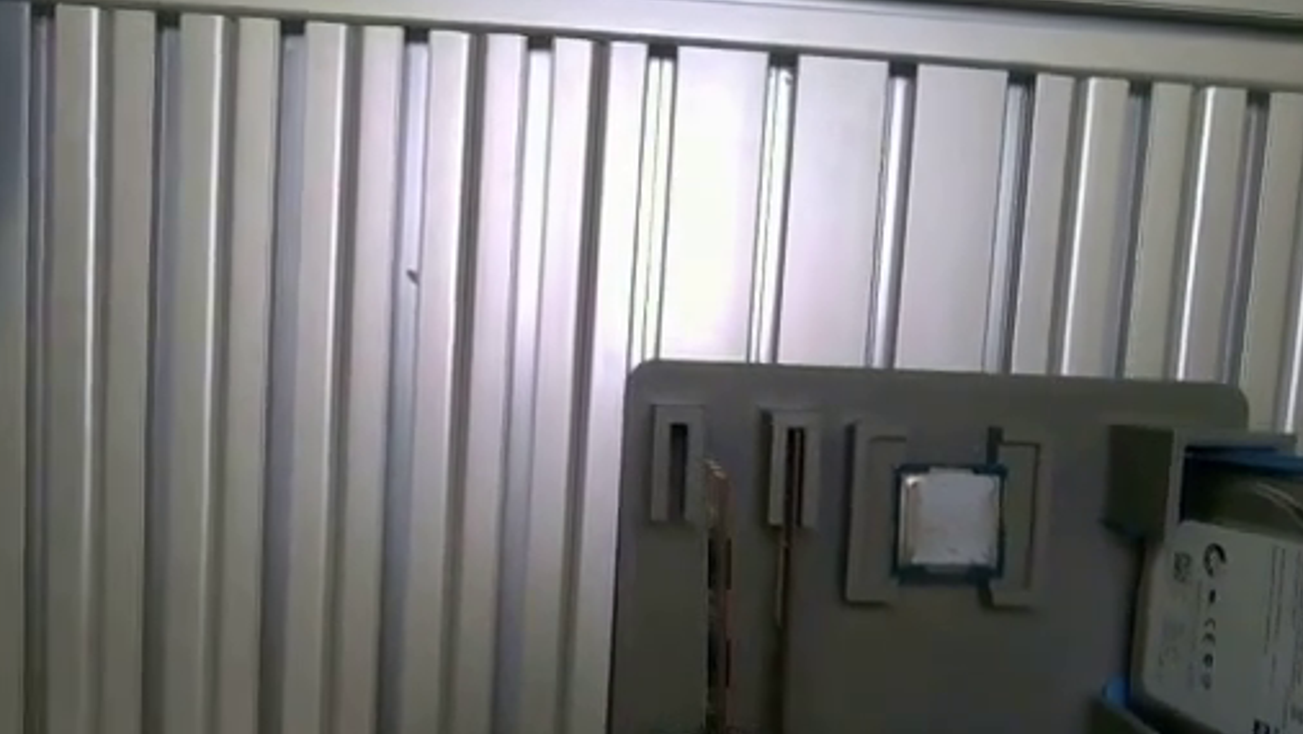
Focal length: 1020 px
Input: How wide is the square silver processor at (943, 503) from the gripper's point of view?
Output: around 33 mm
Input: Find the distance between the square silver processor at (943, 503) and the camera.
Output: around 320 mm
